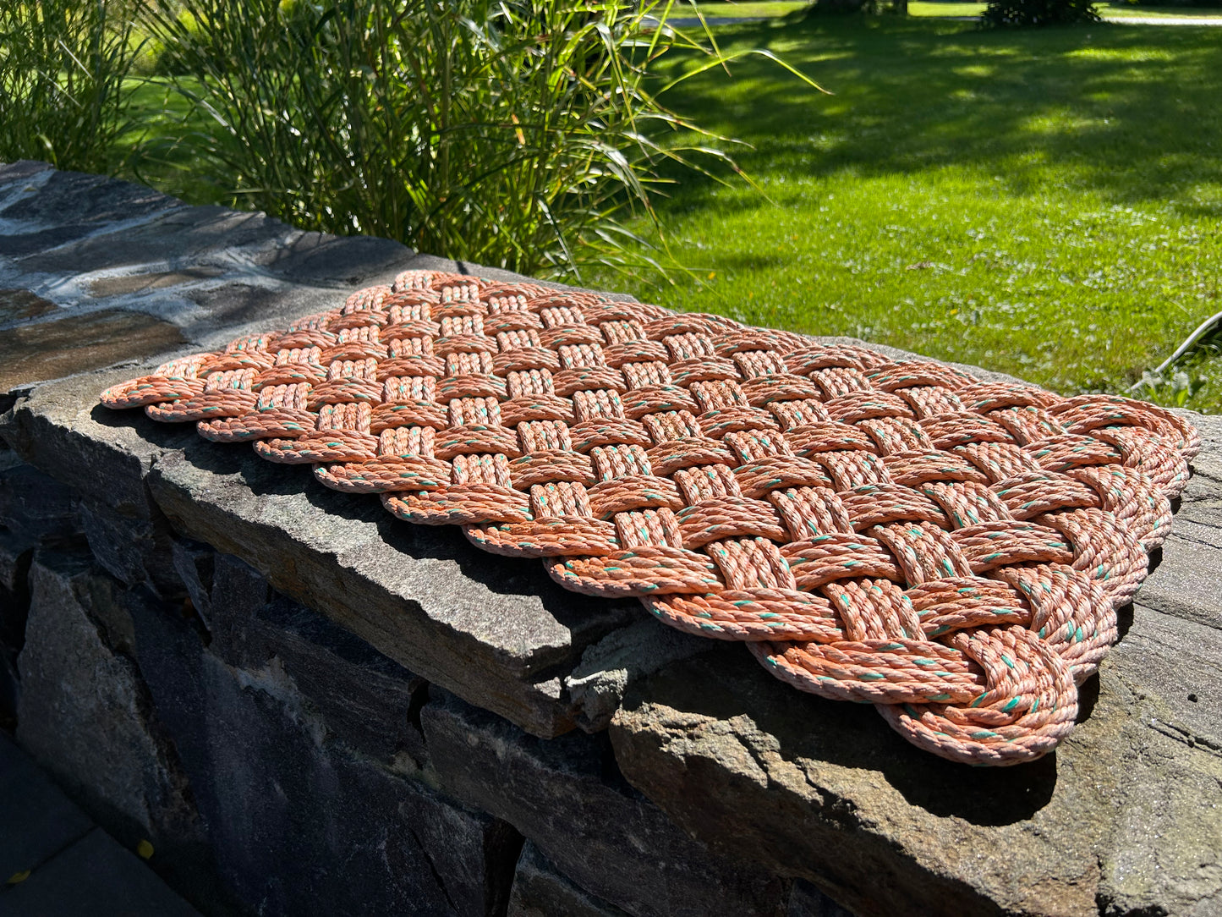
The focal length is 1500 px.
What's the depth to point [222, 409] in metres? A rough figure will do. Format: JSON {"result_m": 0.93}
What distance separates the woven rope mat at [732, 485] from the camera in metres? A rough figure will do. Format: JSON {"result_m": 0.82}
Looking at this photo, would you say point [1093, 514] is nearer to the camera than point [139, 495]? Format: JSON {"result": true}
So how far away from us is point [375, 785] in this picture in metres? A rough figure will do. Format: JSON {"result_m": 0.90}
Tell me how far it is between point [375, 785] and the woven rope mat at [732, 485]. I need it in metres. A rough figure will do. Format: JSON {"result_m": 0.29}
how far point [1093, 514] from point [139, 495]
I need it in metres. A rough figure will do. Format: JSON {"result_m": 0.58}
